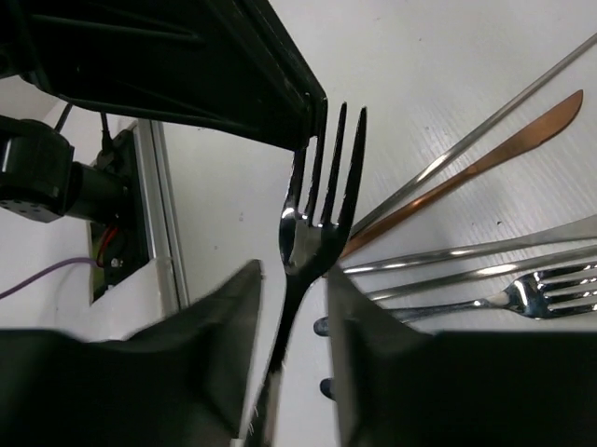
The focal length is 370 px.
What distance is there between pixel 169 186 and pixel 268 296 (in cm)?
19.3

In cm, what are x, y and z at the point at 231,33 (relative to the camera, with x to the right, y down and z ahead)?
(-1.8, -4.5, 8.8)

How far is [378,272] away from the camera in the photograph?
0.259 m

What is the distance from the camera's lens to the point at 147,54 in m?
0.102

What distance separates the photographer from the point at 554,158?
8.56 inches

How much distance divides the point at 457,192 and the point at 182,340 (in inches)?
8.59

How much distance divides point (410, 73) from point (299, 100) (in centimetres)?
22.1

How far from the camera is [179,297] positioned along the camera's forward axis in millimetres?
362

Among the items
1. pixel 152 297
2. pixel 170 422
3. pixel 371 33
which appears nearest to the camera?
pixel 170 422

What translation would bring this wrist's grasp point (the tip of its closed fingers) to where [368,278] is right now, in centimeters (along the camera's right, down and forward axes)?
(5.0, 2.2, 11.2)

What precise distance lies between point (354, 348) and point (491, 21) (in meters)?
0.283

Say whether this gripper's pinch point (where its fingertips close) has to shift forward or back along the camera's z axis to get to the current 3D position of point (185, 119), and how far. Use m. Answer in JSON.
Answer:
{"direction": "back", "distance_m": 0.041}

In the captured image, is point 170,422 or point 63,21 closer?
point 170,422

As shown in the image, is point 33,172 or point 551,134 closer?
point 551,134

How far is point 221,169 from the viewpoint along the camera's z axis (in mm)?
372

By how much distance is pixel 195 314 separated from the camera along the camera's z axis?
3.49 inches

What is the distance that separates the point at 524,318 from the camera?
0.678 feet

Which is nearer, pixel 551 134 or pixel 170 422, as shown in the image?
pixel 170 422

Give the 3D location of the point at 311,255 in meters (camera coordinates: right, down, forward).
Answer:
(0.001, 0.011, 0.114)

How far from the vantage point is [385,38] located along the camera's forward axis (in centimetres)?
30.3

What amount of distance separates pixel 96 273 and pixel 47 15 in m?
0.407

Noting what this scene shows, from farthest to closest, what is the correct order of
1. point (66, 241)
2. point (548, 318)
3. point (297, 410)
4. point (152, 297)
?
point (66, 241), point (152, 297), point (297, 410), point (548, 318)

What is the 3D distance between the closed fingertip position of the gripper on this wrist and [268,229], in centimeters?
17.5

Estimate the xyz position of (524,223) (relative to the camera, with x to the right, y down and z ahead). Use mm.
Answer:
(131, 2, 218)

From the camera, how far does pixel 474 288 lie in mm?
224

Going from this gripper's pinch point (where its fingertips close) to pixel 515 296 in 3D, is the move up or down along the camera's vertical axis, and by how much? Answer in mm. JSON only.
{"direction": "down", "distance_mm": 25}

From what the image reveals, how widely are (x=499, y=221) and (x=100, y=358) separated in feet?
0.768
